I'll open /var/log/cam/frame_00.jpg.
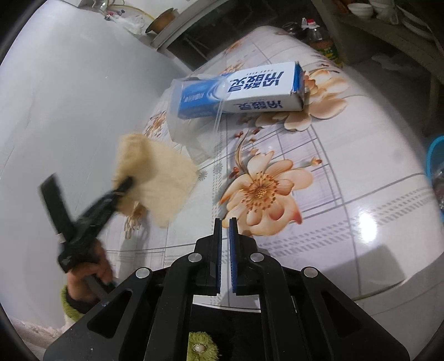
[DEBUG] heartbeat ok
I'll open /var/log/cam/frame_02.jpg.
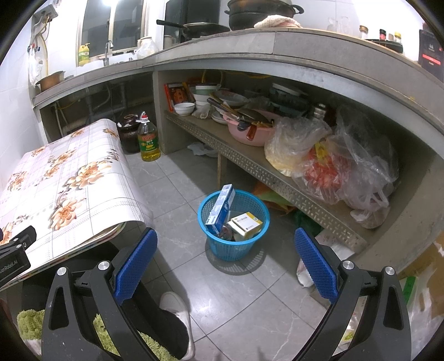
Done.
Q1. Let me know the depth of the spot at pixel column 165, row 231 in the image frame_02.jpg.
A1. 0.750 m

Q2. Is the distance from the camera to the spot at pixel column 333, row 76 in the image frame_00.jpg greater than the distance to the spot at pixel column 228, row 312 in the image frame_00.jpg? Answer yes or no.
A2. yes

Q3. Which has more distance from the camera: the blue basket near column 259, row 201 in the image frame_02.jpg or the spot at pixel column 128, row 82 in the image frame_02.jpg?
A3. the spot at pixel column 128, row 82 in the image frame_02.jpg

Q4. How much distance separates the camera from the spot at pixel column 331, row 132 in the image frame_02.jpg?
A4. 0.371 m

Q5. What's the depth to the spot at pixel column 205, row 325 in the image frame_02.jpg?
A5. 0.440 m

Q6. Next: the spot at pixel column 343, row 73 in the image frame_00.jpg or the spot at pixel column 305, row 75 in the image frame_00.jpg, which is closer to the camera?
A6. the spot at pixel column 343, row 73 in the image frame_00.jpg

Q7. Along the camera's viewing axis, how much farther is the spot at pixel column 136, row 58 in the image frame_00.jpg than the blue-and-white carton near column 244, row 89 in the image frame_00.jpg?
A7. 0.517 m

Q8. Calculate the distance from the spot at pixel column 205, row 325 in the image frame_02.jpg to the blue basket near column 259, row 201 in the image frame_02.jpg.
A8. 0.516 m

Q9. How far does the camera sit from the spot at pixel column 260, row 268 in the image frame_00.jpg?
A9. 0.070 m

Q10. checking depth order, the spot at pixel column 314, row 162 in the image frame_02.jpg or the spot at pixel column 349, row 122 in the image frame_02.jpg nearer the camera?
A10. the spot at pixel column 349, row 122 in the image frame_02.jpg

